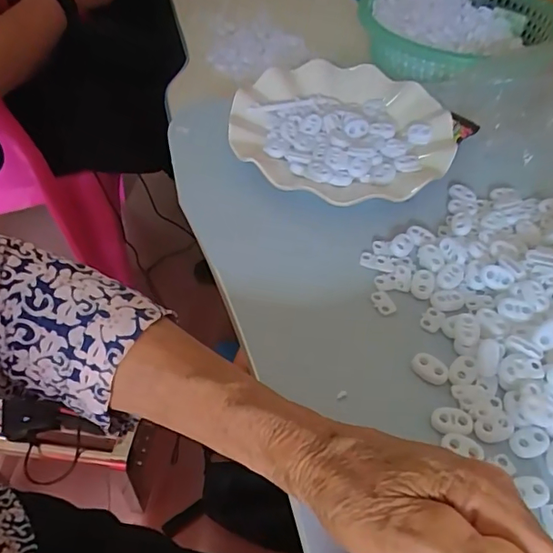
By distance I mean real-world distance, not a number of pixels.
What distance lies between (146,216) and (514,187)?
108.1 centimetres

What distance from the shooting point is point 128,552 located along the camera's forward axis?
437 mm

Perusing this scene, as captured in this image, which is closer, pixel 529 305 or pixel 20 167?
pixel 529 305

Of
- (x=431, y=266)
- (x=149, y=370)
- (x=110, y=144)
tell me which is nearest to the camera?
(x=149, y=370)

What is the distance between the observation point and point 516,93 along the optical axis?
0.45 meters

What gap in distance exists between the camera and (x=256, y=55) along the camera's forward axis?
0.70m

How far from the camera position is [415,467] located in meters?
0.20

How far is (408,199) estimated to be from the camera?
1.251 ft

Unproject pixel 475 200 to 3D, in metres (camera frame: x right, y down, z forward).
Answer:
(0.155, -0.059, 0.401)

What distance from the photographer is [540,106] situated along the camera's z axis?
445 millimetres

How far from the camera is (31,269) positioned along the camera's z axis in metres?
0.29

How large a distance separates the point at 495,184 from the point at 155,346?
302 millimetres

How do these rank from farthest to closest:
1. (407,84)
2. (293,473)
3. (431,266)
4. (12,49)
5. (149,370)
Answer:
(12,49) > (407,84) > (431,266) > (149,370) > (293,473)

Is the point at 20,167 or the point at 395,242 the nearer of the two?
the point at 395,242

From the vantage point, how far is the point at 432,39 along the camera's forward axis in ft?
2.00

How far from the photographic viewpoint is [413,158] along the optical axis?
1.351ft

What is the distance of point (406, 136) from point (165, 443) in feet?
2.62

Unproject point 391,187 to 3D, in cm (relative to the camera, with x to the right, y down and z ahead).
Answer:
(8.6, -6.7, 38.6)

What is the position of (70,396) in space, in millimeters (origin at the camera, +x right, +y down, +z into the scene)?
(-114, 66, 284)

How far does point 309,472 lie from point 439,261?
19.3 cm

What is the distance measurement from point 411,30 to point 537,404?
478mm

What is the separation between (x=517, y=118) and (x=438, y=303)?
0.716 ft
